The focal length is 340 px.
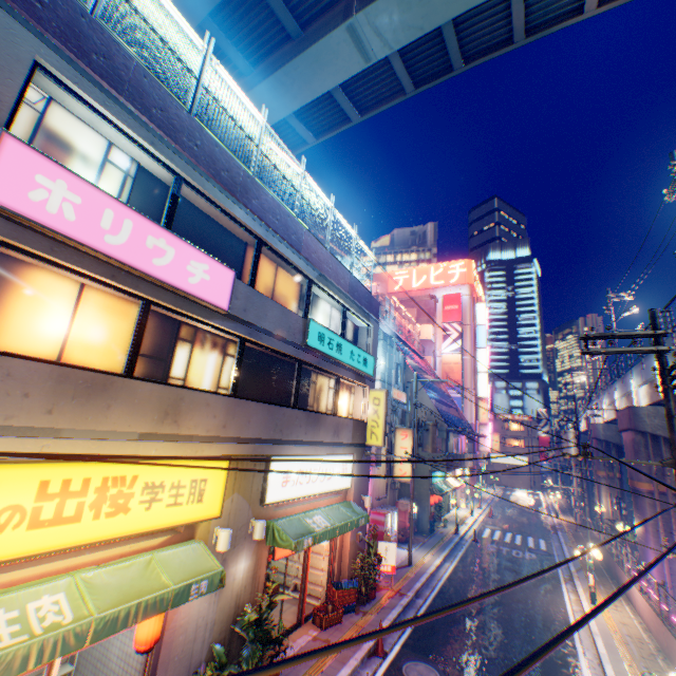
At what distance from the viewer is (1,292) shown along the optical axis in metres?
5.26

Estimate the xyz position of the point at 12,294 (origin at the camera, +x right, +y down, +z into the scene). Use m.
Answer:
(-5.17, -0.70, 5.36)

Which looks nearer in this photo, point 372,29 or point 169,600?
point 169,600

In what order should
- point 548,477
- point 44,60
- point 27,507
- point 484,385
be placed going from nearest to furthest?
1. point 27,507
2. point 44,60
3. point 484,385
4. point 548,477

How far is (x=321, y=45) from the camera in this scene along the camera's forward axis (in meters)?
15.5

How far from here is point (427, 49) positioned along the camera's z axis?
16766 mm

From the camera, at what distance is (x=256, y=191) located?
9578 millimetres

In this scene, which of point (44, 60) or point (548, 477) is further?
point (548, 477)

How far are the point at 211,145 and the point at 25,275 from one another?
16.4 feet

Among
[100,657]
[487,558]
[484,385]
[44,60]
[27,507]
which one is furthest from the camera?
[484,385]

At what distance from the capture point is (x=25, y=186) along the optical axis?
196 inches

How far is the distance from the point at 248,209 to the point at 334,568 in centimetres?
1317

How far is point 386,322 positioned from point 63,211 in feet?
95.3

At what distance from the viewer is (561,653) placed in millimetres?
11266

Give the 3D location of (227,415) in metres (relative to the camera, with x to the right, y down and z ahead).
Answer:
(-2.71, 1.91, 8.30)

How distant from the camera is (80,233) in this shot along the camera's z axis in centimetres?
557

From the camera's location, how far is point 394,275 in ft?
182

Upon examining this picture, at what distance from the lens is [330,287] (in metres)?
13.1

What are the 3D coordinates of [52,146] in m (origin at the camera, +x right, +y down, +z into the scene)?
(-5.01, -3.36, 5.93)

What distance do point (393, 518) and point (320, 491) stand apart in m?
11.0

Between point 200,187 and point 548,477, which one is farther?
point 548,477

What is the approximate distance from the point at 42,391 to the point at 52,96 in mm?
5170

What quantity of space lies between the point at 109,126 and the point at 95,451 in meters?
6.04
